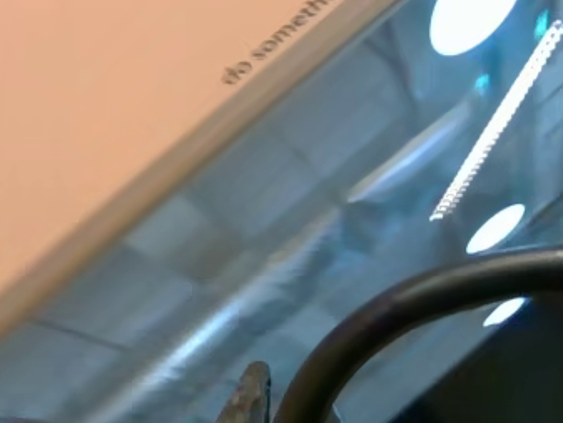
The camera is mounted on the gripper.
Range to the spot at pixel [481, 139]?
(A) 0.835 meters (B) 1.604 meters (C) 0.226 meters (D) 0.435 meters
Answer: A
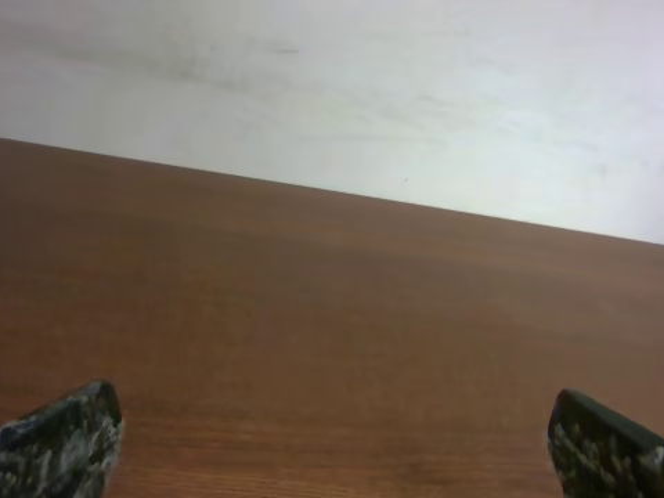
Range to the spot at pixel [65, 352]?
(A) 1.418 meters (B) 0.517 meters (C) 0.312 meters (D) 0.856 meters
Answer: C
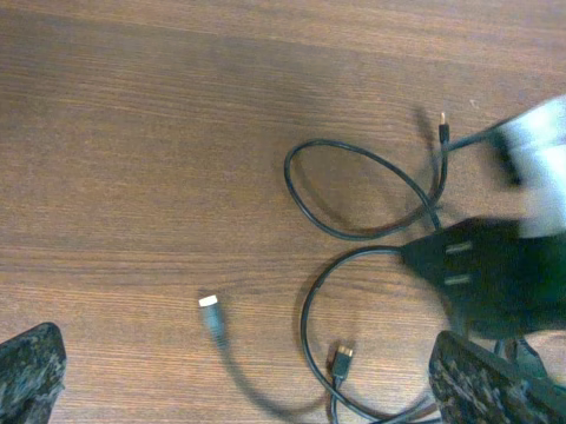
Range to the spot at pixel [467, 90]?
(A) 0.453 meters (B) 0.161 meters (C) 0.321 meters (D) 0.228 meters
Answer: A
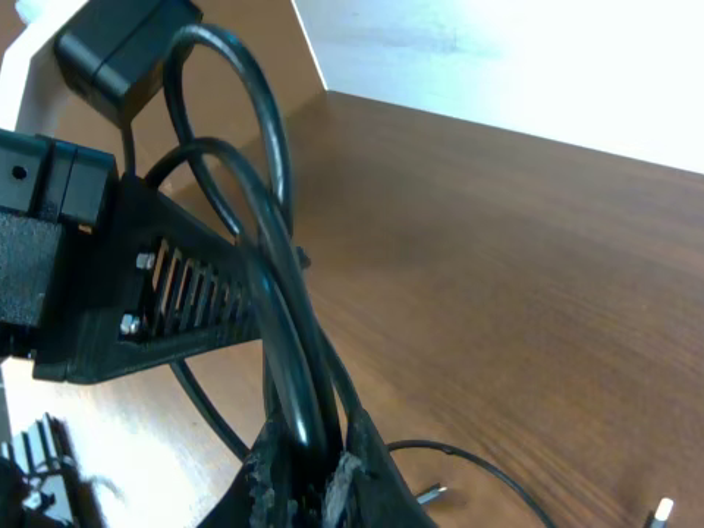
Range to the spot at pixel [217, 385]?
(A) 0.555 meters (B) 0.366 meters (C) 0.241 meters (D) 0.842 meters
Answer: A
